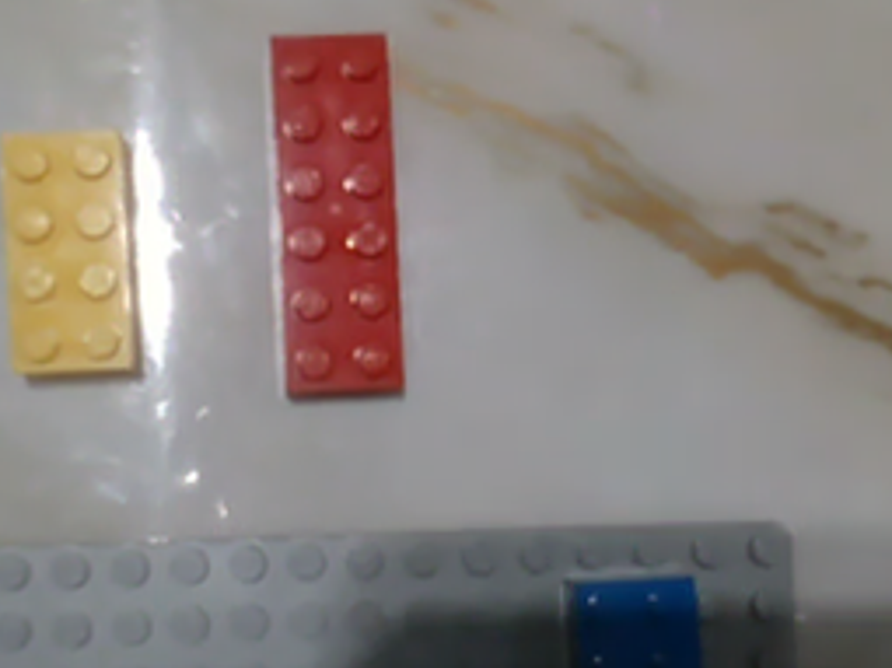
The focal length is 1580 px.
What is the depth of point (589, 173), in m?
0.221
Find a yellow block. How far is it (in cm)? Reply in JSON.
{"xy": [64, 173], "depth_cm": 21.1}
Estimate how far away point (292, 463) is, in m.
0.217
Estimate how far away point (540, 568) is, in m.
0.216
